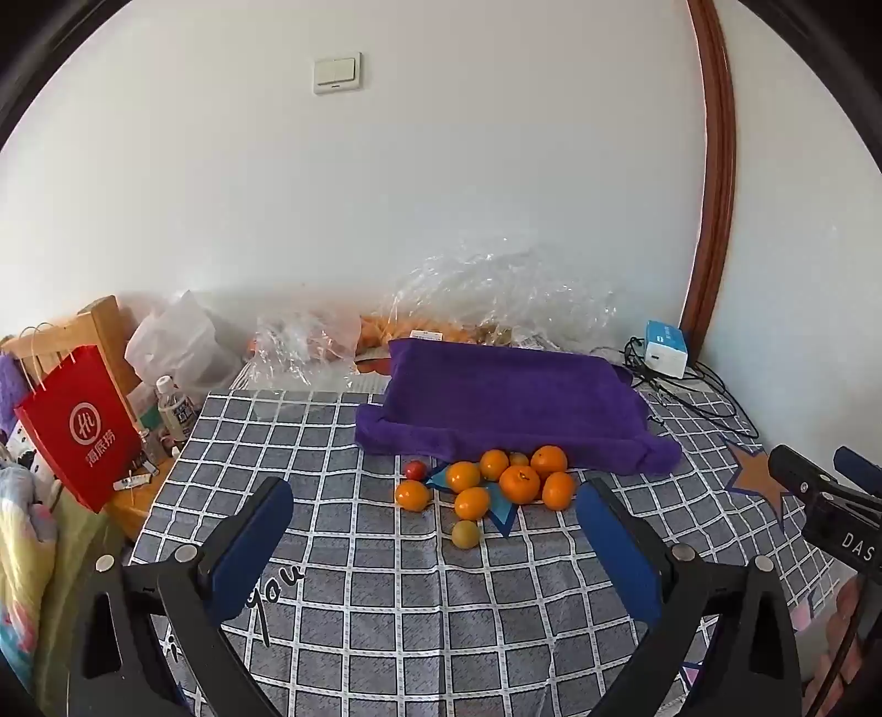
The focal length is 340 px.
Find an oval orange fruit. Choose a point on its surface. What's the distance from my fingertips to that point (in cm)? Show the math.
Where the fingertips would meet: pixel (435, 468), depth ≈ 13.1 cm
Oval orange fruit: pixel (519, 481), depth ≈ 31.8 cm
Ahead = object depth − fingertip depth = 31.8 − 13.1 = 18.7 cm
Right of the fingertips ≈ 8.3 cm
Down from the fingertips ≈ 6.5 cm
Distance = √(ahead² + right² + down²) = √(18.7² + 8.3² + 6.5²) = 21.5 cm
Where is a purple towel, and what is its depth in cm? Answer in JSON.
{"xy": [457, 401], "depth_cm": 46.6}
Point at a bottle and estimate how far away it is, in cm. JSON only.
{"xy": [176, 409], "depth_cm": 44.7}
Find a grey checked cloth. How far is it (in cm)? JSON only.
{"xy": [369, 616], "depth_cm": 22.3}
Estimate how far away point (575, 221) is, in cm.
56.7
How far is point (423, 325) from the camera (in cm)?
59.1
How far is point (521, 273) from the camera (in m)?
0.60
